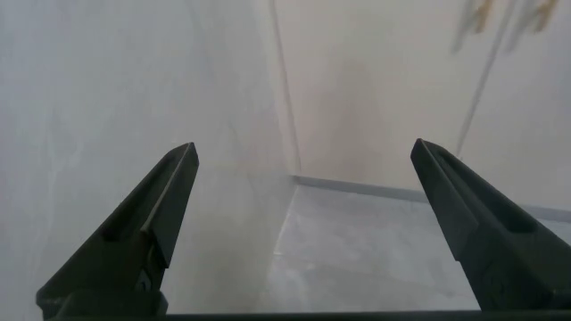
Input: Distance from camera to the surface at (404, 207): does it exceed 60 cm?
Output: Yes.
Input: depth of the surface at (259, 29)
Use centimetres.
Output: 60.7 cm, roughly.
Input: Give the 3D distance separating the surface at (310, 84) and the surface at (385, 82). Use centimetres.
Output: Around 16.6 cm.
